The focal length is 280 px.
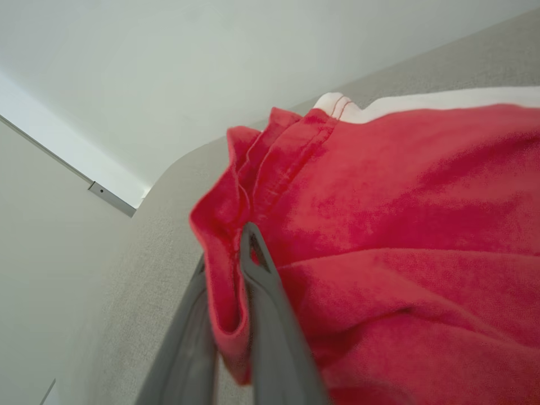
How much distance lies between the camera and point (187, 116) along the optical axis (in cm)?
71.2

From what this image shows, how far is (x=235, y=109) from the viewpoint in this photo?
25.39 inches

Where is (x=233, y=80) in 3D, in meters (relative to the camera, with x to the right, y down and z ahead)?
(-0.078, -0.255, 0.592)

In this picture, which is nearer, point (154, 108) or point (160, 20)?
point (160, 20)

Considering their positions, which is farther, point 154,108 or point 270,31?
point 154,108

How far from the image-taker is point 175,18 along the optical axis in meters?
0.531

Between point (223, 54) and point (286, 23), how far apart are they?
14.1cm

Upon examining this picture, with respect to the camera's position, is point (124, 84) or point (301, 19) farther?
point (124, 84)

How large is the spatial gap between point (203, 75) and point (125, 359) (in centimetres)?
55.5

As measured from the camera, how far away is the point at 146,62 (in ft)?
2.056

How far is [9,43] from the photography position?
661 mm

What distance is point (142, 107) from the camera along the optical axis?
74.4 centimetres

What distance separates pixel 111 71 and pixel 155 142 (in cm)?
21.9

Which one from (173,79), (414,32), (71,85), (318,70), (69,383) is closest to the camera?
(69,383)

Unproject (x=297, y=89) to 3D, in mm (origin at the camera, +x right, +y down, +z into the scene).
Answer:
(50, -219, 559)

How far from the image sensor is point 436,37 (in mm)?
427

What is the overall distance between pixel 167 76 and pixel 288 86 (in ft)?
0.950

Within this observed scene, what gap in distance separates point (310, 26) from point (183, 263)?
0.423 meters

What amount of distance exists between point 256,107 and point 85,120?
0.625 m

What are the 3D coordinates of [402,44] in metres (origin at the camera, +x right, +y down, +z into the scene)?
(0.199, -0.239, 0.448)

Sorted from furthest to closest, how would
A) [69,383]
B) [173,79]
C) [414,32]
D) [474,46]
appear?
[173,79]
[414,32]
[69,383]
[474,46]

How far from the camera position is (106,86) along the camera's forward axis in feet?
2.389

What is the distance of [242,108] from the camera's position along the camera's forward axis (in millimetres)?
636
